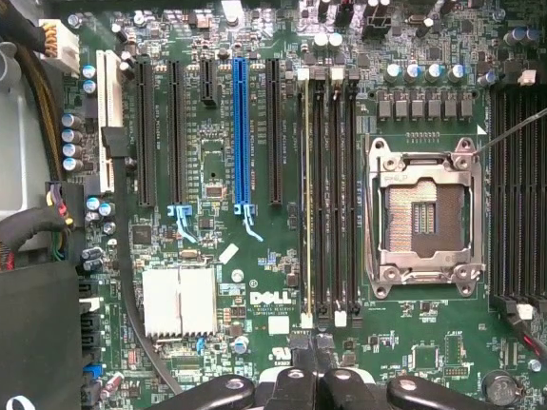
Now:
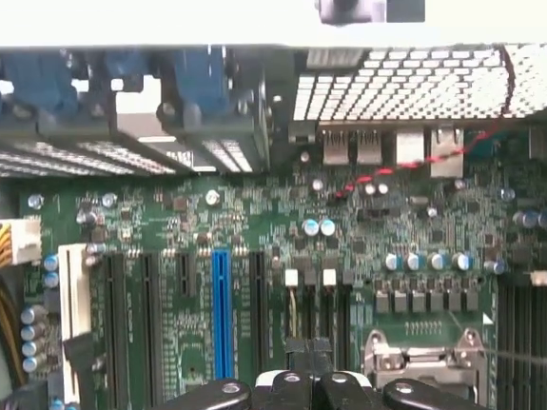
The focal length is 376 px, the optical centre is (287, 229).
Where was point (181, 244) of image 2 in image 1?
[204, 58]
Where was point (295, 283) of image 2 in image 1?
[306, 79]
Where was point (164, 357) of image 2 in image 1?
[188, 163]
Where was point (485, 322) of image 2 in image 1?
[479, 132]
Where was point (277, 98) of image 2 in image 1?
out of view
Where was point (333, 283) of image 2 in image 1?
[341, 77]
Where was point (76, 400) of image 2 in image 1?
[111, 190]
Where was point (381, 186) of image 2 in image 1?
[383, 0]
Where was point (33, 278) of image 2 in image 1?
[72, 91]
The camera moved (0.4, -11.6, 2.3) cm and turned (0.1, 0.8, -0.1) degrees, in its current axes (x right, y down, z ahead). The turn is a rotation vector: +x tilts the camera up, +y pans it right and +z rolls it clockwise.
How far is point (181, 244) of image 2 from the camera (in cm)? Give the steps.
Same point in image 1: (204, 58)
Lens distortion: small
With the camera's turn undone = (204, 58) rotated by (-0.1, -0.8, 0.1) degrees = (199, 58)
Shift in y = 58 - 244 = -186 px
Pixels from centre = 58 - 229 = -171 px
Depth = (focal length * move down - pixels from centre * move ahead) / shift = (376 * (-11.6) - (-171) * 2.3) / (-186) = (-4361.6 - (-393.3)) / (-186) = -3968.3 / (-186) = 21.3 cm
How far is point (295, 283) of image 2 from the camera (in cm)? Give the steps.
Same point in image 1: (306, 79)
Lens distortion: small
With the camera's turn undone = (306, 79) rotated by (-0.1, -0.8, 0.1) degrees = (301, 80)
Shift in y = 80 - 283 = -203 px
Pixels from centre = 80 - 229 = -149 px
Depth = (focal length * move down - pixels from centre * move ahead) / shift = (376 * (-11.6) - (-149) * 2.3) / (-203) = (-4361.6 - (-342.7)) / (-203) = -4018.9 / (-203) = 19.8 cm
